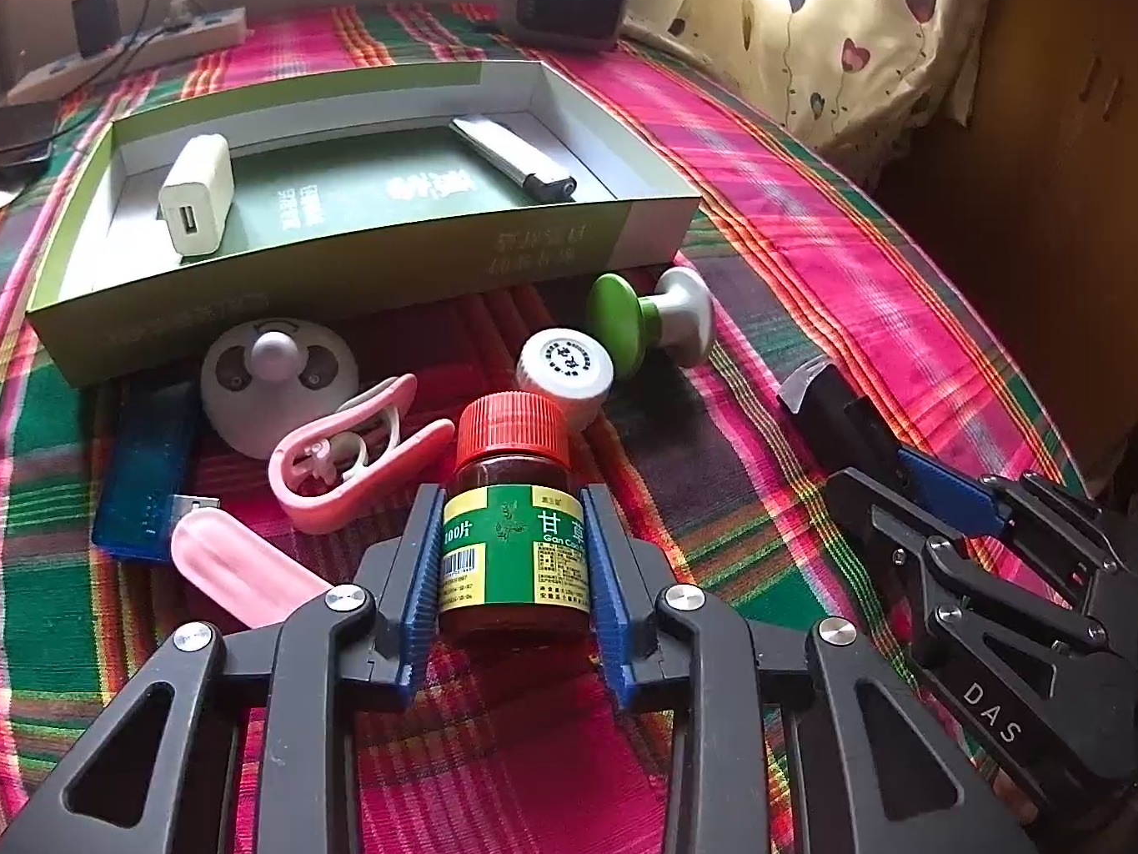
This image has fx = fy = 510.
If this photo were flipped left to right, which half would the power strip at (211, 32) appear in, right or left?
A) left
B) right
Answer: B
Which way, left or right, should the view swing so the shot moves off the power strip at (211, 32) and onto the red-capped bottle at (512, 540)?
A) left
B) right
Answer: B
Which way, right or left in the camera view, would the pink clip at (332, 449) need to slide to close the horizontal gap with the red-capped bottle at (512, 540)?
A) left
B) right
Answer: B
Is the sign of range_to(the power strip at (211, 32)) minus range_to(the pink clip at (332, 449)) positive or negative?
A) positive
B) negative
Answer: A
